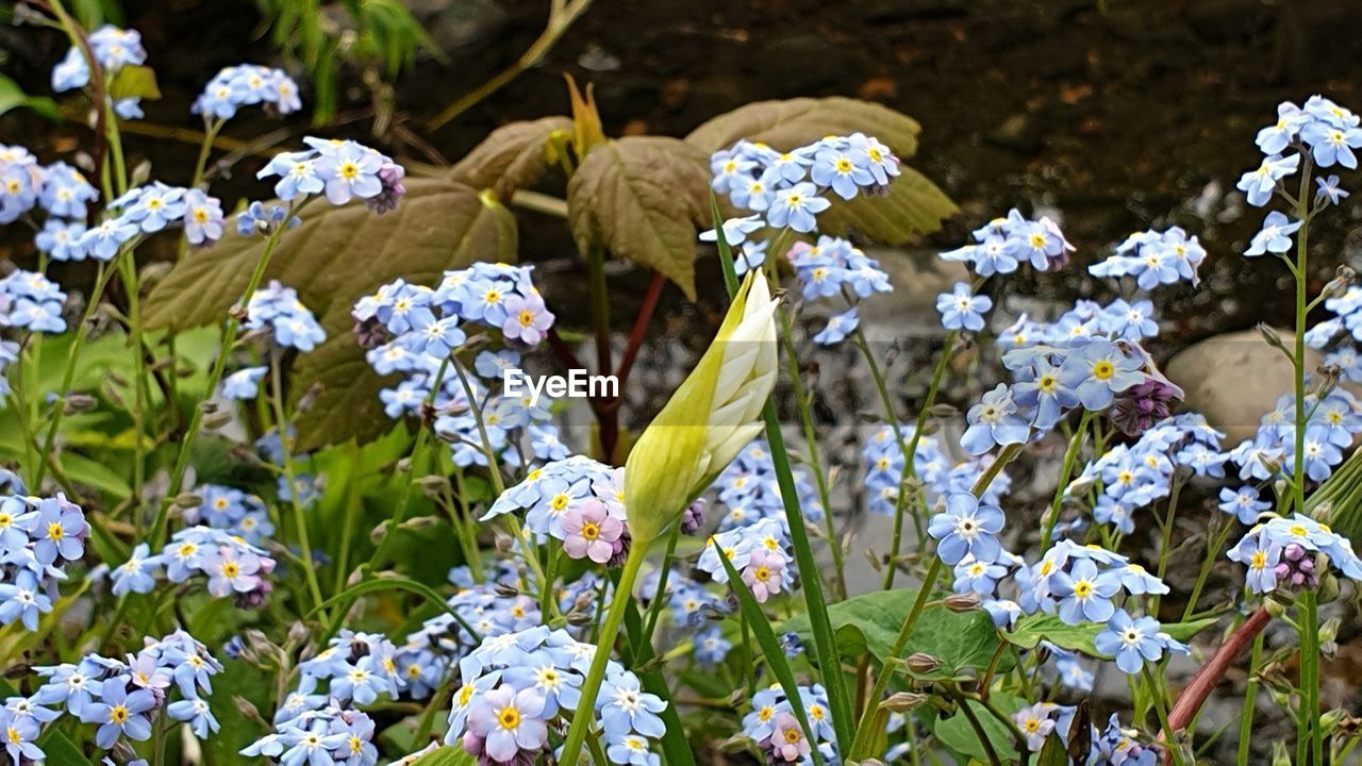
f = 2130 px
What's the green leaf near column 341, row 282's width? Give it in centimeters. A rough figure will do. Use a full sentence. The real-world width of the green leaf near column 341, row 282 is close to 9 centimeters.
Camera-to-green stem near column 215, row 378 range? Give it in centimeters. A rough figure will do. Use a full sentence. In this image, the depth of the green stem near column 215, row 378 is roughly 68 centimeters.
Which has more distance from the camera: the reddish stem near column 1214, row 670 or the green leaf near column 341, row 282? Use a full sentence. Seen from the camera, of the green leaf near column 341, row 282 and the reddish stem near column 1214, row 670 the further one is the green leaf.
